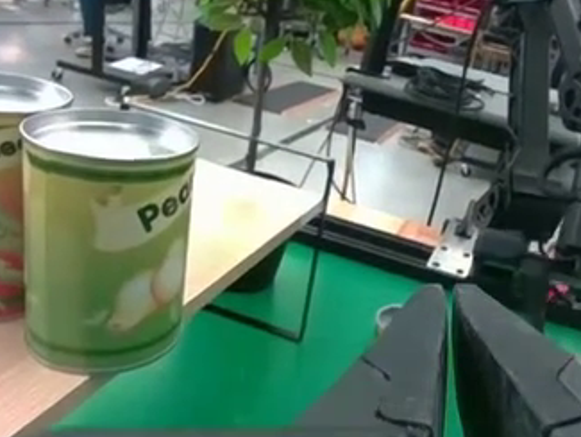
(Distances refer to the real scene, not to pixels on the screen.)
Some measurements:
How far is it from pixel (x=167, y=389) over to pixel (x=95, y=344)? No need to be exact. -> 23 centimetres.
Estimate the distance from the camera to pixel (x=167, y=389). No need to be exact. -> 47 centimetres.
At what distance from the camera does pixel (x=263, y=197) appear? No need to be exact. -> 47 centimetres.
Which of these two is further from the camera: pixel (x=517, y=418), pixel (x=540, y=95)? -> Pixel (x=540, y=95).
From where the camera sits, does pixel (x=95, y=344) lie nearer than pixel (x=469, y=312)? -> No.
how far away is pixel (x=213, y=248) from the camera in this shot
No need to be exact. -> 38 centimetres.
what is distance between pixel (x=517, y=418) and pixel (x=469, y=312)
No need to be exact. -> 3 centimetres.
